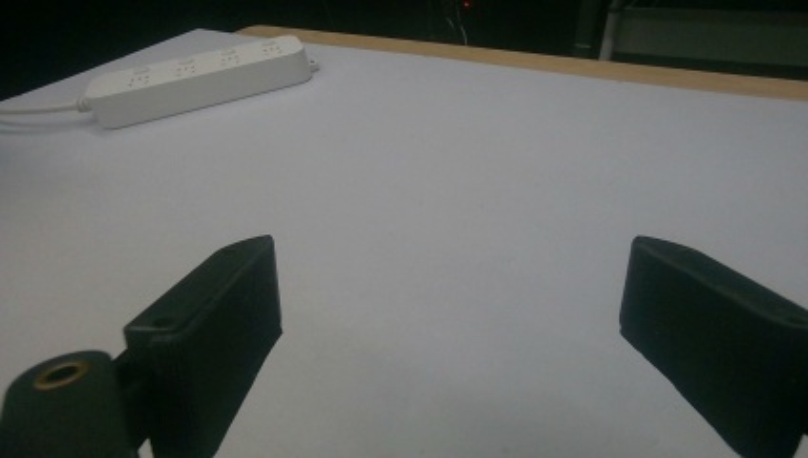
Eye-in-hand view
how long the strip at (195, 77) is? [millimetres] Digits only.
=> 197
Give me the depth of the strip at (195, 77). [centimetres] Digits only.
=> 37.9
